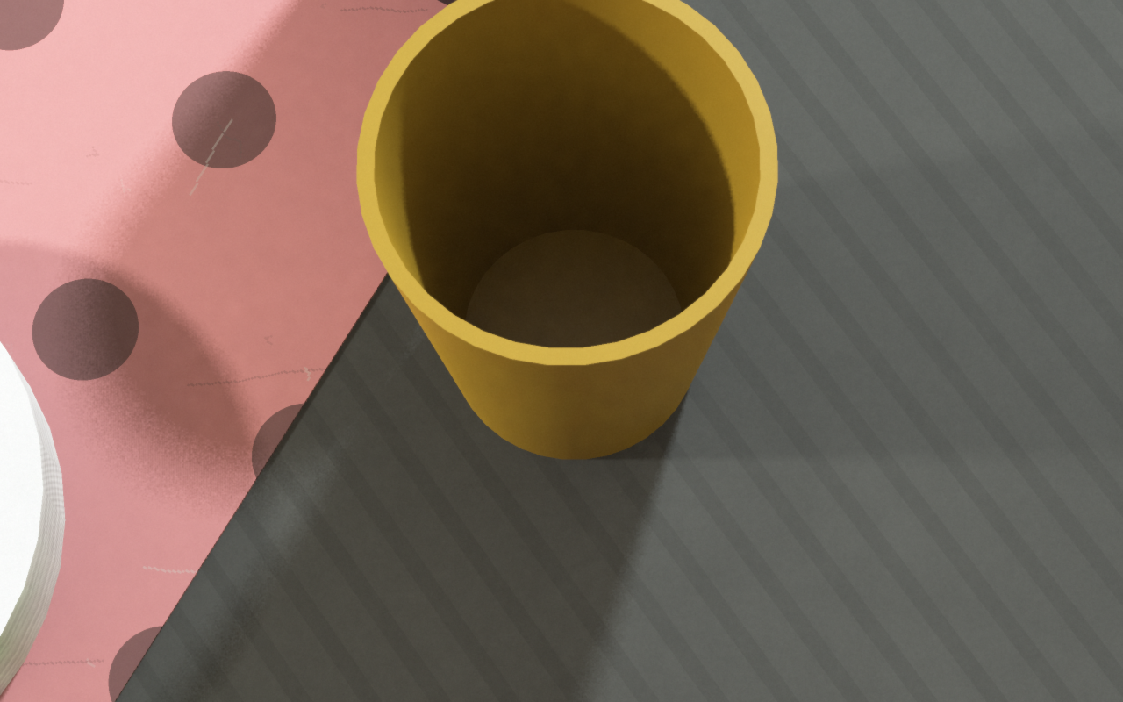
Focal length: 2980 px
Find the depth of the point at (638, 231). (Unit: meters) The distance between the lens and the point at (638, 231) is 0.593 m.
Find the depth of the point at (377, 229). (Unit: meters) The distance between the lens and the point at (377, 229) is 0.502 m.
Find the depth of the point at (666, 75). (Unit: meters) The distance between the lens and the point at (666, 75) is 0.532 m.
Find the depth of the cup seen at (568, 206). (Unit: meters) The distance between the lens and the cup seen at (568, 206) is 0.592 m.
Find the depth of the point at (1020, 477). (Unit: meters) The distance between the lens and the point at (1020, 477) is 0.589 m.
